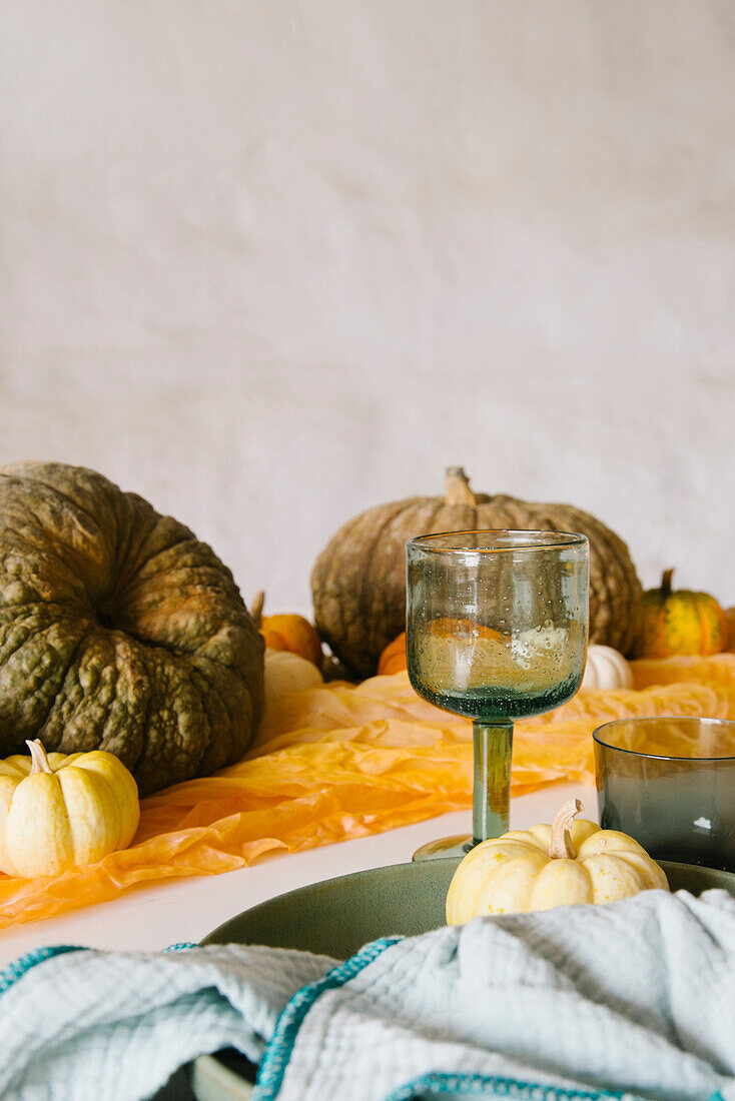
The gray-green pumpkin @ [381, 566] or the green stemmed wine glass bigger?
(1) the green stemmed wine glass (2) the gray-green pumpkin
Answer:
2
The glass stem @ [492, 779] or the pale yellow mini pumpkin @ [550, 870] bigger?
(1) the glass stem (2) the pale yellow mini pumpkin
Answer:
2
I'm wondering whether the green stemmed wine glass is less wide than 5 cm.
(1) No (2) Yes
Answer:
1
